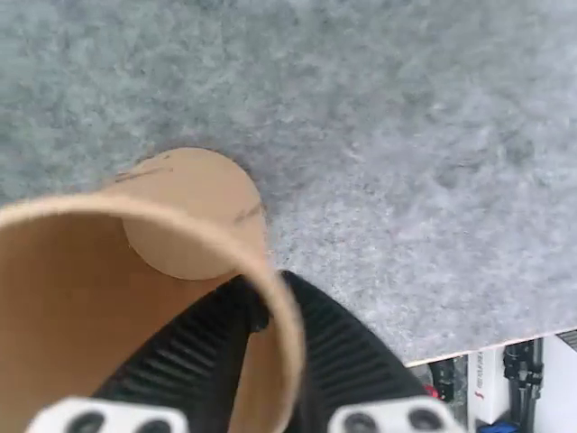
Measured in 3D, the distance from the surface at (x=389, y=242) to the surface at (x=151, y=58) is 12cm.
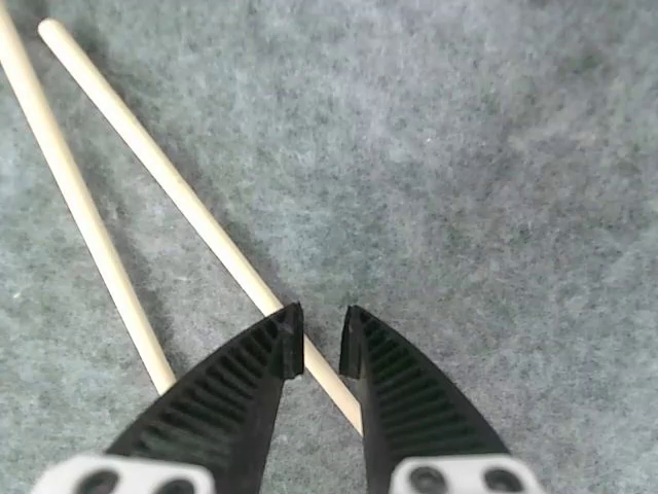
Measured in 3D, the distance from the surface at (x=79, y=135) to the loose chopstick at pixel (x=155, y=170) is 2cm.
